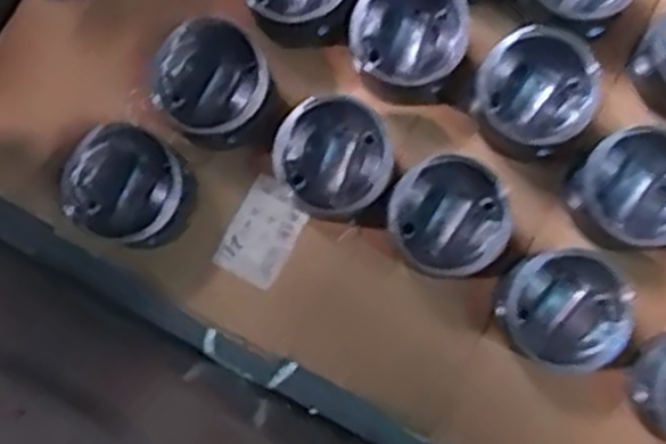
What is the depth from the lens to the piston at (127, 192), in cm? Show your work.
Edge pixels: (59, 183), (195, 184)
True size across the line of sight: about 10.2 cm
Apparent size = sqrt((195 - 59)^2 + (184 - 183)^2) = 136 px
Focal length: about 900 px
Distance from the camera = focal length * true size / apparent size = 900 * 10.2 / 136 = 67.5 cm
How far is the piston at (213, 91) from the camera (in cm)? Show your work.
Edge pixels: (213, 17), (213, 149)
True size across the line of sight: about 10.1 cm
Apparent size = 149 - 17 = 132 px
Distance from the camera = focal length * true size / apparent size = 900 * 10.1 / 132 = 68.9 cm
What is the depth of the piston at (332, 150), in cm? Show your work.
Edge pixels: (336, 94), (336, 220)
True size across the line of sight: about 9.6 cm
Apparent size = 220 - 94 = 126 px
Distance from the camera = focal length * true size / apparent size = 900 * 9.6 / 126 = 68.6 cm
